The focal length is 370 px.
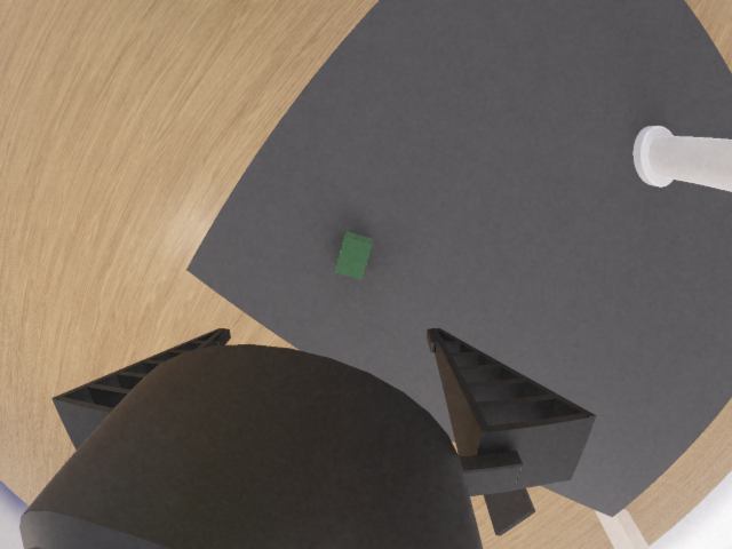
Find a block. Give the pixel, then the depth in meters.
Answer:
(353,255), 0.425 meters

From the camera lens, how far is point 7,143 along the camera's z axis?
1100 millimetres

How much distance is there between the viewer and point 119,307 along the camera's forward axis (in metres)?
1.364

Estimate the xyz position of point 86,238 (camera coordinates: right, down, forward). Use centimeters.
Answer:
(-122.1, -15.7, 126.4)

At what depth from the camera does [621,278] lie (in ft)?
1.523

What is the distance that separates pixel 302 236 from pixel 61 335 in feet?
6.018

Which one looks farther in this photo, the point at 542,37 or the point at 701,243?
the point at 701,243

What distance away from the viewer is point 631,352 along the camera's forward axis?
0.507m

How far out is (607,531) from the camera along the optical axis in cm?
166.7

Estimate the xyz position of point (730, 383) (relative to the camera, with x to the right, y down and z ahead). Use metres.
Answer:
(0.905, 0.271, 0.552)

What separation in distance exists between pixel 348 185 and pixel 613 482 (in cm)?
87.1

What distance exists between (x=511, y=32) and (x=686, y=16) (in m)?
0.370

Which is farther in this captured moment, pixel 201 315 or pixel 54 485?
pixel 201 315

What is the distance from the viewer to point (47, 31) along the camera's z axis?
0.947 metres

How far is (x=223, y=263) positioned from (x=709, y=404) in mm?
1083

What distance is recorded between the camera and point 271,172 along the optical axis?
42.0cm

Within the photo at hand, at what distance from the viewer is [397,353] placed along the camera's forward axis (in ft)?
1.632

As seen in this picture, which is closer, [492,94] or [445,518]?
[445,518]
